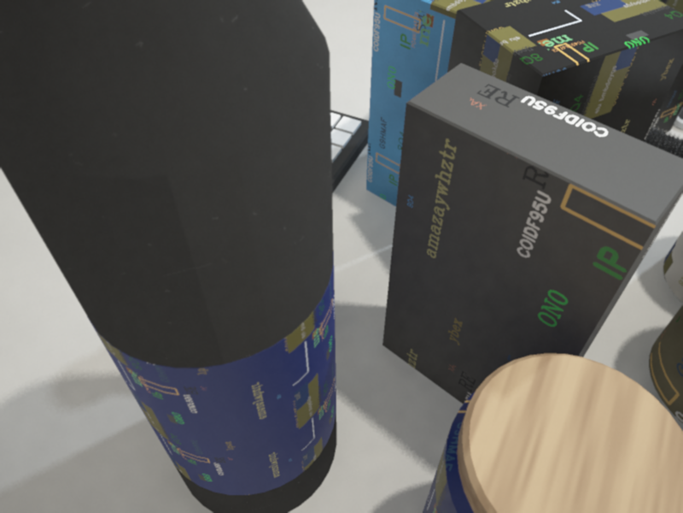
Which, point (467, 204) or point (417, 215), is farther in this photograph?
point (417, 215)

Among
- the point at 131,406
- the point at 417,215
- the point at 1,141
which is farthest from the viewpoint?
the point at 131,406

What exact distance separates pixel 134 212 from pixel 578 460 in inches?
6.14

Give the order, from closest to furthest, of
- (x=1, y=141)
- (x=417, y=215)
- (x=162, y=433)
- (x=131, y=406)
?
1. (x=1, y=141)
2. (x=162, y=433)
3. (x=417, y=215)
4. (x=131, y=406)

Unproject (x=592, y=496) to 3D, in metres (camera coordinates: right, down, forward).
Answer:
(0.078, 0.074, 0.181)

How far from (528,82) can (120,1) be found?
0.680 feet

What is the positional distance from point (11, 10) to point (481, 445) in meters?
0.17

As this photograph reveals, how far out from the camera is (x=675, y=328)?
1.050ft

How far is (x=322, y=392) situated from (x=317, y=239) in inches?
3.62

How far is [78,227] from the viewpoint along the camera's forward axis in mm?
133

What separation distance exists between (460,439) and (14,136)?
0.16 metres

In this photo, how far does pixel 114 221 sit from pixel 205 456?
0.14 m

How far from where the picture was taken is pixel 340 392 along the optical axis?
13.49 inches

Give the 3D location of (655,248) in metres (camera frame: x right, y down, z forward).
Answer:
(0.224, -0.006, 0.415)

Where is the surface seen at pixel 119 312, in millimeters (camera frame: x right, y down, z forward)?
(-61, 15, 159)

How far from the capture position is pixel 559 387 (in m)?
0.20

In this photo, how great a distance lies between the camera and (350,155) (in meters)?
0.46

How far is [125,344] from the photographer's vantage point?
0.17 metres

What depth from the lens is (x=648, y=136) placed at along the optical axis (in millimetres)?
452

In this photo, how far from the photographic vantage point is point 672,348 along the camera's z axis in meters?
0.32

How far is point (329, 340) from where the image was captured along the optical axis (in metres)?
0.22

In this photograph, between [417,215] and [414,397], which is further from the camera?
[414,397]
